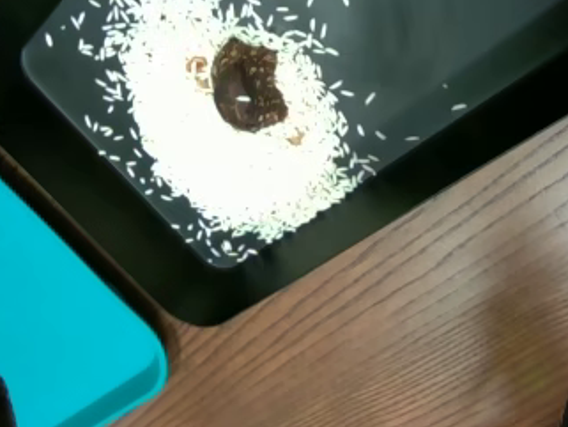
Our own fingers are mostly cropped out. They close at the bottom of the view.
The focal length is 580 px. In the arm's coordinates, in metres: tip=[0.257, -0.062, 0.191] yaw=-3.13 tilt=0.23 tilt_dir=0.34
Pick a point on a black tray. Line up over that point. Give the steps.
Black tray: pixel (533, 77)
Going straight down, the gripper lands at: (379, 72)
Error right in the image ≈ 0.066 m
Error up in the image ≈ 0.003 m
Image right, in the arm's axes = (cos(yaw), sin(yaw)) = (cos(-3.13), sin(-3.13)) = (-1.000, -0.012)
Image up, in the arm's axes = (-sin(yaw), cos(yaw)) = (0.012, -1.000)
Move = error right · image right + error up · image up = 0.066 · (-1.000, -0.012) + 0.003 · (0.012, -1.000) = (-0.066, -0.004) m
Goal = tip + move = (0.257, -0.062) + (-0.066, -0.004) = (0.191, -0.066) m
Length of the move = √((-0.066)² + (-0.004)²) = 0.066 m
Lined up to begin with (within 0.02 m)? 0.066 ≥ 0.02, so no
